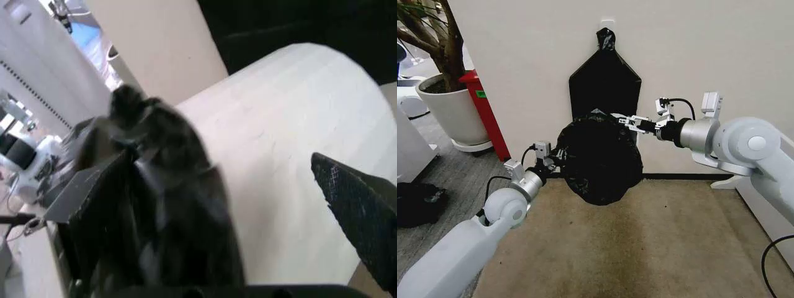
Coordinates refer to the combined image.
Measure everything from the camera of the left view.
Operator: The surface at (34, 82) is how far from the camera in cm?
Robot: 101.6 centimetres from the camera.
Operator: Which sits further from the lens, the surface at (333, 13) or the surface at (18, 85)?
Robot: It's the surface at (18, 85).
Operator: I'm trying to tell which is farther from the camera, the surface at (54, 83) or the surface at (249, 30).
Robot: The surface at (54, 83) is the farther one.
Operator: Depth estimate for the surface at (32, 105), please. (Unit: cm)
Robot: Maybe 104.6 centimetres.
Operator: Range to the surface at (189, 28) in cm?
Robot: It's 47.4 centimetres away.
